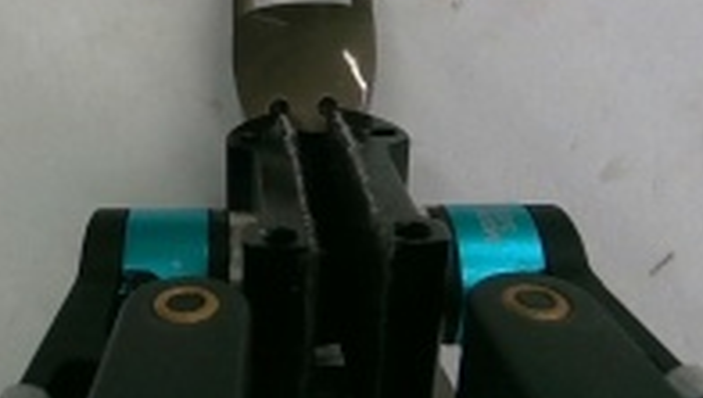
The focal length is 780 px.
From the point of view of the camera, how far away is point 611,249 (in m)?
0.122

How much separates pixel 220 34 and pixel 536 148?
5.2 centimetres

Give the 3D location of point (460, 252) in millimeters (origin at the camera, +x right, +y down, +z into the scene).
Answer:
(11, 5, 85)

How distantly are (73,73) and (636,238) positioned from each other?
0.089m

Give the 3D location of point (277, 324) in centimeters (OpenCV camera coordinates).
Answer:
(-0.8, 1.3, 8.2)

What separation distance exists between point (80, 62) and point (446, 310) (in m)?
0.071

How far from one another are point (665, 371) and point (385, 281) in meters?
0.025

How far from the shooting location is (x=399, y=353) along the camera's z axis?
8.3cm

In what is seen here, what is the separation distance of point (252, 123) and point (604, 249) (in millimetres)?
58

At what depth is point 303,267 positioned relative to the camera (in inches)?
3.17

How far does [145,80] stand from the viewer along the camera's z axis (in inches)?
4.68

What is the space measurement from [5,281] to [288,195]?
0.052 metres

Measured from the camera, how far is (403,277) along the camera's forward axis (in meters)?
0.080

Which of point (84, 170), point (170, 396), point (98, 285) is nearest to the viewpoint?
point (170, 396)

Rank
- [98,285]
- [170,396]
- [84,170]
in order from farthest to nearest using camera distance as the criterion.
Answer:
[84,170], [98,285], [170,396]

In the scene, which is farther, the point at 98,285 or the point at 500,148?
the point at 500,148

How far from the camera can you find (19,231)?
0.369ft

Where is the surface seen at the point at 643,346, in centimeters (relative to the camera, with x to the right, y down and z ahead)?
(2.6, 1.3, 7.6)

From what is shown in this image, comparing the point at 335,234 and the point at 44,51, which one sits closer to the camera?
the point at 335,234

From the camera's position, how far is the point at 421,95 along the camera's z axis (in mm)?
123

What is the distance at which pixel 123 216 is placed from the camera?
87 mm

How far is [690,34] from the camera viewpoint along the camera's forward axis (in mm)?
129
